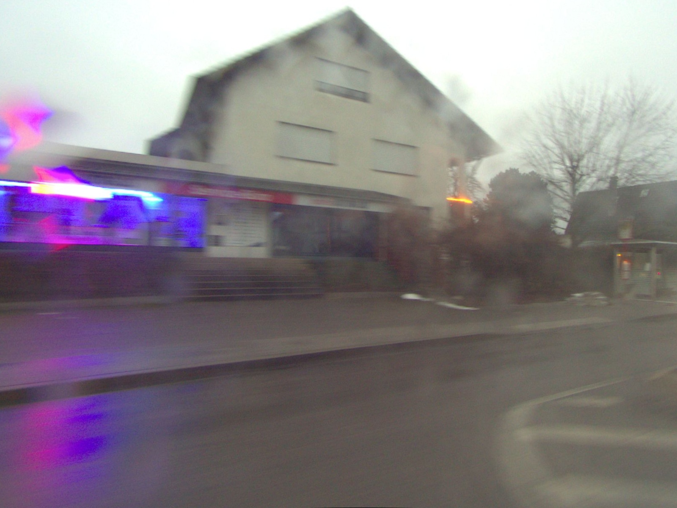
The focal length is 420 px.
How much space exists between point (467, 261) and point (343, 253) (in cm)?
509

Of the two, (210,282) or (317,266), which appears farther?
(317,266)

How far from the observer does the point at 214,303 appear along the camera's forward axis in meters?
11.9

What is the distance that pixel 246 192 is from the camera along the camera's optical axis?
14.5m

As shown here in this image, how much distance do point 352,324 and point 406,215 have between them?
25.8 feet

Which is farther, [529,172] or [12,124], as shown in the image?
[529,172]

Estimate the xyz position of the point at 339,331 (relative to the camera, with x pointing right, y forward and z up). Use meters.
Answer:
(0.02, 8.83, -1.57)

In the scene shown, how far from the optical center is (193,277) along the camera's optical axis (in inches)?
519

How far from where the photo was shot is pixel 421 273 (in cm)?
1593

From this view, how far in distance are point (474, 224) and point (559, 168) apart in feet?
22.9

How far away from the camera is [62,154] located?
1319 centimetres

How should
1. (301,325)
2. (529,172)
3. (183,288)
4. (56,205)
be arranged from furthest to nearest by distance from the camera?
(529,172) → (56,205) → (183,288) → (301,325)

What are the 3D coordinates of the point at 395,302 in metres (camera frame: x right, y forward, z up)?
(1.87, 13.37, -1.52)

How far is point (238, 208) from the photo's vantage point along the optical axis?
15.6 meters

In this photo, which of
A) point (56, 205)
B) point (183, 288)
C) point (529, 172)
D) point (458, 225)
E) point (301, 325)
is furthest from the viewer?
point (529, 172)

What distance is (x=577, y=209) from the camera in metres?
21.8

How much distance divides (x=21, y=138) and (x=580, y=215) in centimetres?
2415

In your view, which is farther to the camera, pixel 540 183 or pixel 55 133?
pixel 540 183

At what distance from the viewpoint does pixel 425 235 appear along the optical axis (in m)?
14.7

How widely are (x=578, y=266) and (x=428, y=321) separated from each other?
14.1 metres

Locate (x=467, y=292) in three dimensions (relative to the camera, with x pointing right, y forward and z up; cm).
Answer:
(495, 1566, -141)

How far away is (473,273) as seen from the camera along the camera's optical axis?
15.9 meters

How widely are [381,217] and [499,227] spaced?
4766 millimetres
